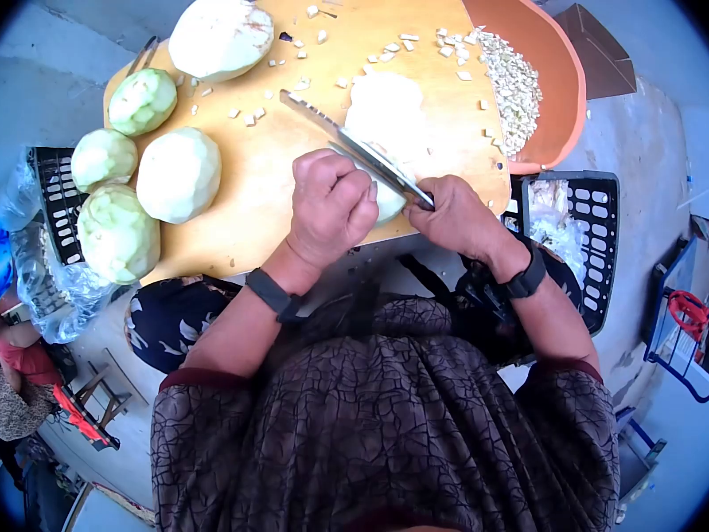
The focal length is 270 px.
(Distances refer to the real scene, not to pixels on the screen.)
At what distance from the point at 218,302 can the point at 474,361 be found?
0.308 meters

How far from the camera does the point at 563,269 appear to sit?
0.963 ft

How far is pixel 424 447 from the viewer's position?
15.8cm

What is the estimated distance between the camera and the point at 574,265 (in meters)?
0.562

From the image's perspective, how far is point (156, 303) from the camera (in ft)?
0.777

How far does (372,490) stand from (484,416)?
10.6 centimetres

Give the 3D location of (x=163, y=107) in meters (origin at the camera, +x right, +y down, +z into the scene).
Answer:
(-0.229, -0.193, 0.225)

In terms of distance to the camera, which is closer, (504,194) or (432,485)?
(432,485)

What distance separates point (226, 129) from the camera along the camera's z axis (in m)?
0.292

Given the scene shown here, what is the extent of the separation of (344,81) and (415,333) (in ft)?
1.121

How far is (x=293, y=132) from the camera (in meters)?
0.304

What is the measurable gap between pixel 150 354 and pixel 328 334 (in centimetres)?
22.1

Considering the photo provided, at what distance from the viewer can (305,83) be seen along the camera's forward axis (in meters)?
0.282

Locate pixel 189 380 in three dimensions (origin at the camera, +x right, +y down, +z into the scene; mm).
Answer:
(-147, 102, 195)

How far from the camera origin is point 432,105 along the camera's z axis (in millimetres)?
307

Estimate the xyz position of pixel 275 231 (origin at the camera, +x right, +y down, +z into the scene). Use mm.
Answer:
(-103, -45, 344)

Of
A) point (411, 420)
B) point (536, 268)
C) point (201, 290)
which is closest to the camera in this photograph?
point (411, 420)

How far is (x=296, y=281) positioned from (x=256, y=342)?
76mm

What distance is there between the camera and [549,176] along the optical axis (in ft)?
1.331

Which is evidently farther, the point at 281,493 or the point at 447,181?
the point at 447,181

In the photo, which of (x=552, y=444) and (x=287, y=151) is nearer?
(x=552, y=444)

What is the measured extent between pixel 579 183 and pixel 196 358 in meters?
0.923

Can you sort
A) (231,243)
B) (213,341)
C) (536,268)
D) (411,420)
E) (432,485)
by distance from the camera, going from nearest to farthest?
1. (432,485)
2. (411,420)
3. (536,268)
4. (213,341)
5. (231,243)
